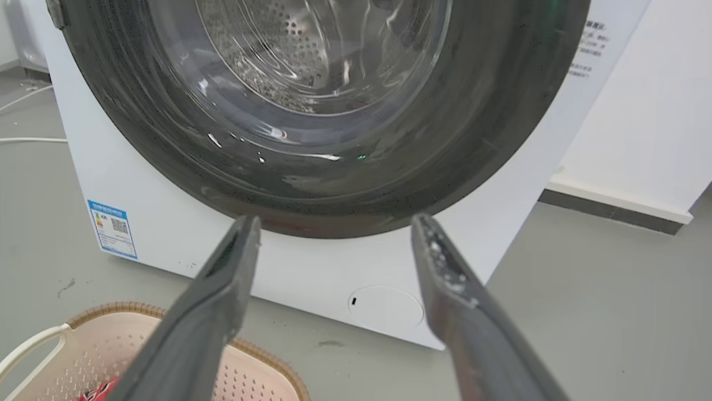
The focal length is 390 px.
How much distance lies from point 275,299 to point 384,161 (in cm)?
34.9

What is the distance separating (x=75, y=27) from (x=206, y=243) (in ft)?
1.058

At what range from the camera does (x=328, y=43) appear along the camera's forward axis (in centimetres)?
40.6

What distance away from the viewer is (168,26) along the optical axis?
0.392 m

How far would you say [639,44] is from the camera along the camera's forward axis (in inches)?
32.71

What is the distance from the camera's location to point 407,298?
0.566m

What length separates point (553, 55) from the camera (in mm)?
296

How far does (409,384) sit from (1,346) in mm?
609

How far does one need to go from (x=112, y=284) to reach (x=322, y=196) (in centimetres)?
45.4

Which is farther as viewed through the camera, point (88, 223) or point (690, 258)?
point (690, 258)

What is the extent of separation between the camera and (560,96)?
14.19 inches

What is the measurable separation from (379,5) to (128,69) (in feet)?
0.895

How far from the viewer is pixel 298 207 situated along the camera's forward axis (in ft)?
1.448

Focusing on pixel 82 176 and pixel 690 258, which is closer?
pixel 82 176

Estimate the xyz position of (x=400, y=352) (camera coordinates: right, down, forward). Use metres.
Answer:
(0.072, 0.253, 0.645)

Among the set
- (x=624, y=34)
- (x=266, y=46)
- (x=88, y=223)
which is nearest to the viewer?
(x=624, y=34)

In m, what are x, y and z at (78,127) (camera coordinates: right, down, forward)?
(-0.372, -0.099, 0.483)

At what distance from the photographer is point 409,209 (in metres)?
0.408

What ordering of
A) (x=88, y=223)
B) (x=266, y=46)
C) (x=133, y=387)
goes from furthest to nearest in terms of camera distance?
(x=88, y=223)
(x=266, y=46)
(x=133, y=387)

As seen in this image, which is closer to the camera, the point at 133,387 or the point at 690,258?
the point at 133,387

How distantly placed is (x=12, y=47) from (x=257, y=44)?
115.8 cm

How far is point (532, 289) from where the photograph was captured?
2.706ft

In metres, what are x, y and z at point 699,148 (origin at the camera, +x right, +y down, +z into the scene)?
(0.816, -0.125, 0.938)
